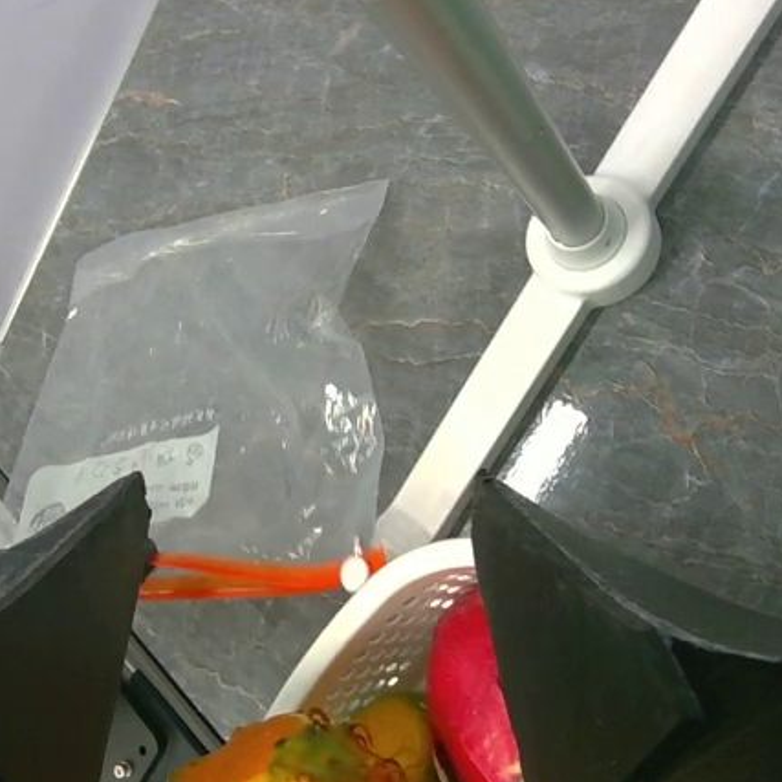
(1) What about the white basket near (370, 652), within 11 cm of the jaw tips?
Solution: No.
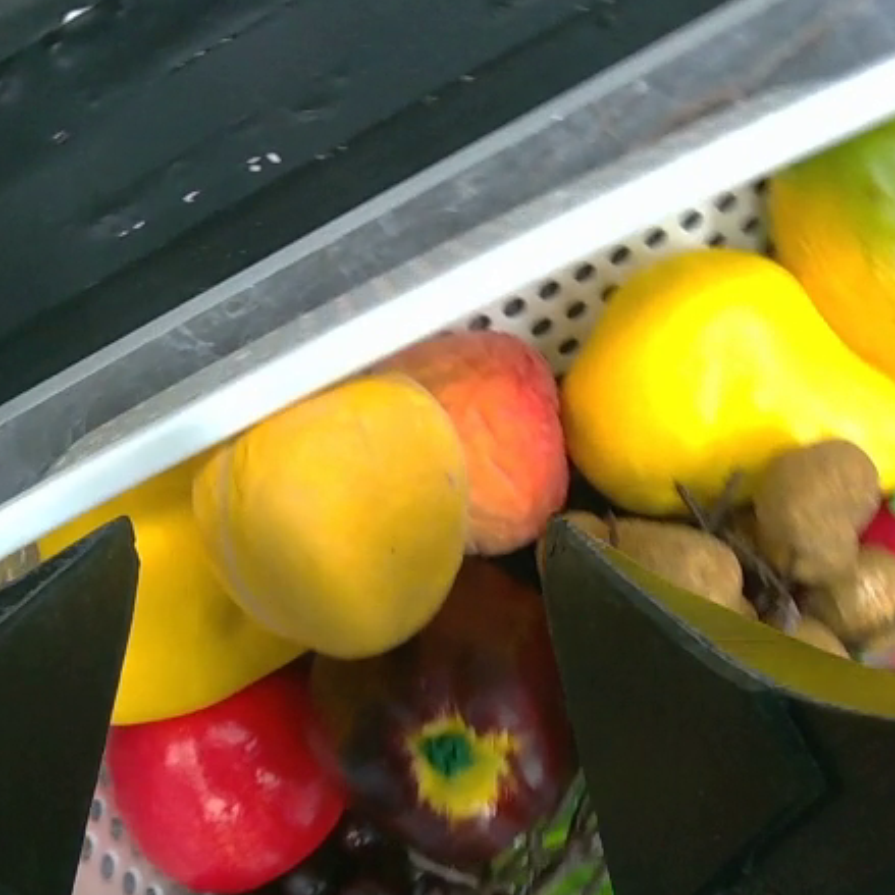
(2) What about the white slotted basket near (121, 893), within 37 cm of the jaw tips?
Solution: Yes.
